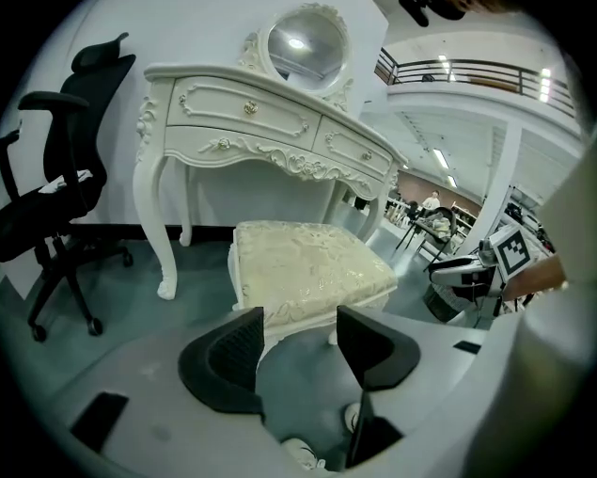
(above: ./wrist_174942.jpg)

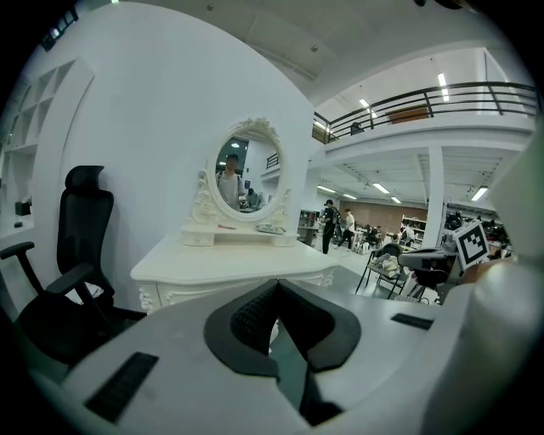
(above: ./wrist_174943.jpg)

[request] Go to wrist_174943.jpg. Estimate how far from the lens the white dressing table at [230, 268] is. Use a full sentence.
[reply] The camera is separated from the white dressing table at [230, 268] by 19.1 in.
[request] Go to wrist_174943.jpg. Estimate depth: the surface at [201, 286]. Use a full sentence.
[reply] Relative to the camera, the surface at [201, 286] sits at a depth of 14.4 in.
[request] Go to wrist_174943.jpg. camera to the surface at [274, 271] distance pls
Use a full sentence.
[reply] The estimated depth of the surface at [274, 271] from the camera is 20.5 in.
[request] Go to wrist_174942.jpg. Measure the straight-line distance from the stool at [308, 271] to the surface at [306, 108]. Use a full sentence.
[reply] A string stretched from the stool at [308, 271] to the surface at [306, 108] would measure 16.6 in.
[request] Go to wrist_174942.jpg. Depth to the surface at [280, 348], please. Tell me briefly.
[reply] The depth at the surface at [280, 348] is 17.8 in.
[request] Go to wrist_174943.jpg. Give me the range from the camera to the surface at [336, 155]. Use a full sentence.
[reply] The distance from the camera to the surface at [336, 155] is 111.1 in.
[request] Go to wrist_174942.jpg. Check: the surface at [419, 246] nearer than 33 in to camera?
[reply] No.
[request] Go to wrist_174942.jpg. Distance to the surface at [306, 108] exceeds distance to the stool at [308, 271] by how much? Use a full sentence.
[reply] The camera's distance to the surface at [306, 108] is greater than its distance to the stool at [308, 271] by 3.4 in.
